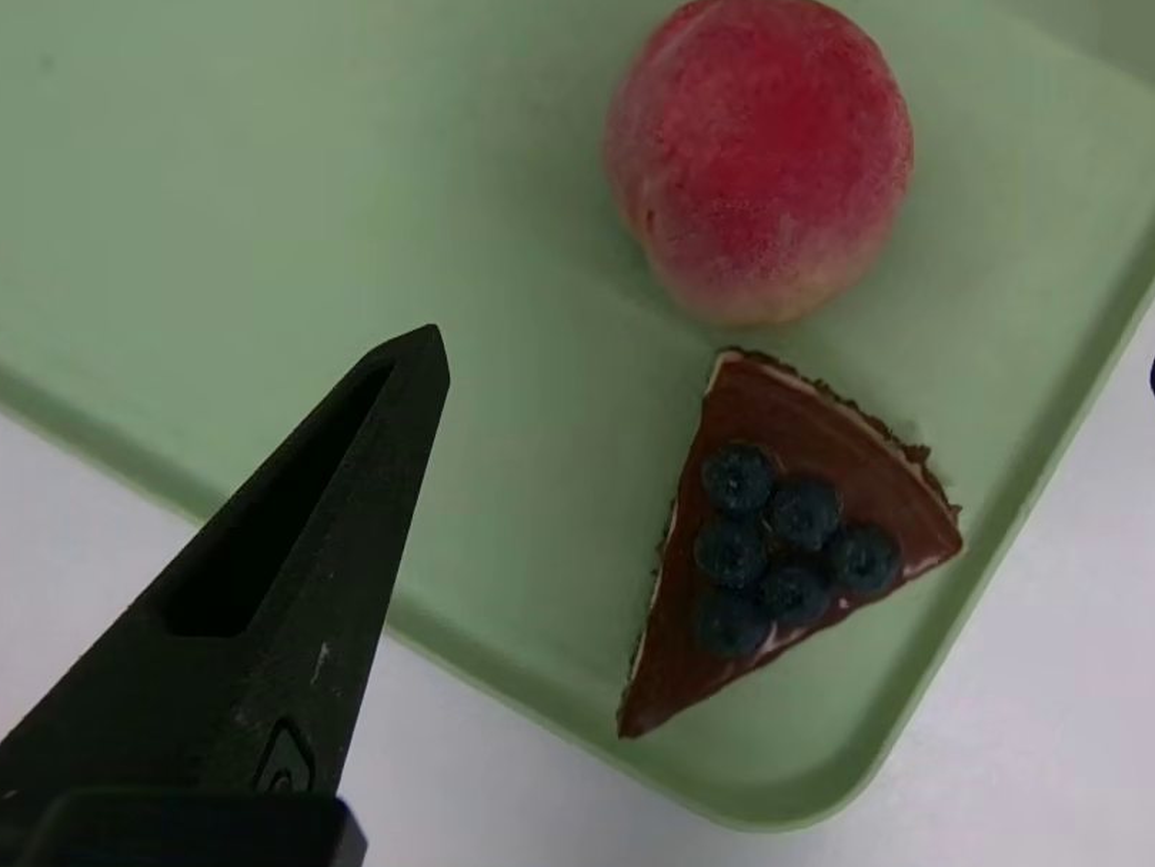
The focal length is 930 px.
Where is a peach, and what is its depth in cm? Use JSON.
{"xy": [761, 152], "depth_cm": 17.7}
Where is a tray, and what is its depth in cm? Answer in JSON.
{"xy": [80, 89], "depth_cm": 25.2}
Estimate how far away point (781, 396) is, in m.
0.21
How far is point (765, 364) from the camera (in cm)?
21.2
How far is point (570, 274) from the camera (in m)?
0.25
